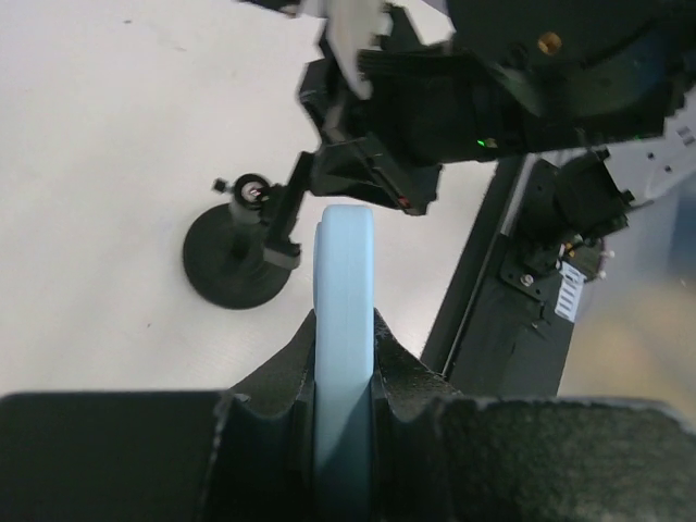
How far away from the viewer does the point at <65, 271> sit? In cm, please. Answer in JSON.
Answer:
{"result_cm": 40.2}
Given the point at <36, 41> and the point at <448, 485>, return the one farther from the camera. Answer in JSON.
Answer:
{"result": "point at <36, 41>"}
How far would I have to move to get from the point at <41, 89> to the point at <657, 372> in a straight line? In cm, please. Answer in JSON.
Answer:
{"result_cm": 80.2}
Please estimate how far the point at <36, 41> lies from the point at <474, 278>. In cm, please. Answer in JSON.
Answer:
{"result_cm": 56.1}
